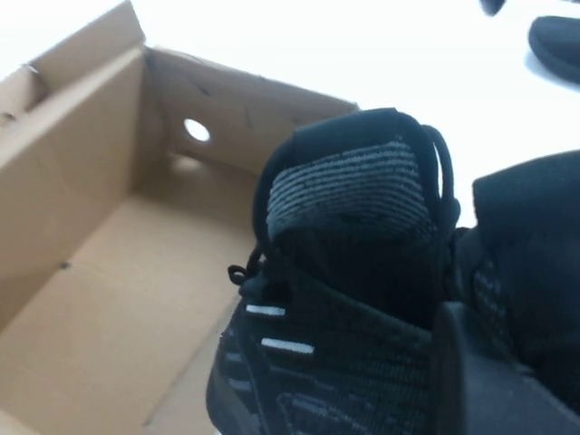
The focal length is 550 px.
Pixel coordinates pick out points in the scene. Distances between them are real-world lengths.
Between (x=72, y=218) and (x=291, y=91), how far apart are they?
0.220 metres

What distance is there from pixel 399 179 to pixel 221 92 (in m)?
0.363

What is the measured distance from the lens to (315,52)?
69.3 cm

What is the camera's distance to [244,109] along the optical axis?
1.589 ft

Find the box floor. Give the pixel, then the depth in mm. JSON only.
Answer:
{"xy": [100, 307], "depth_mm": 466}

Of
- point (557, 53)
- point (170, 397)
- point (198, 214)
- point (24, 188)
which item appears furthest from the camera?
point (557, 53)

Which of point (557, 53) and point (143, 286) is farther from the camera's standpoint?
point (557, 53)

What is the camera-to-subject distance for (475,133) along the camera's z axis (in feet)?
1.921

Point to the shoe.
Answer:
[344,272]

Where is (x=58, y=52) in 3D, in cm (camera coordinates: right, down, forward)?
(-20.7, -16.2, 50.4)

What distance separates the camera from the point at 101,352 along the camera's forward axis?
0.438 metres

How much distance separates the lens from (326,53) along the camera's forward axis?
2.266 ft

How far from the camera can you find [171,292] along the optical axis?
18.55 inches

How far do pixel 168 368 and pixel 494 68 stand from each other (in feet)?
1.650

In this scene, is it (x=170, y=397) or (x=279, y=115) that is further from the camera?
(x=279, y=115)

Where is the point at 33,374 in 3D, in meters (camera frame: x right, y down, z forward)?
(-0.195, 0.112, 0.429)

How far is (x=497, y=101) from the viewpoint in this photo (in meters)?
0.617

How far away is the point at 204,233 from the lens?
51.1 centimetres

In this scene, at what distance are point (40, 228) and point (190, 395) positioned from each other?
0.226 metres
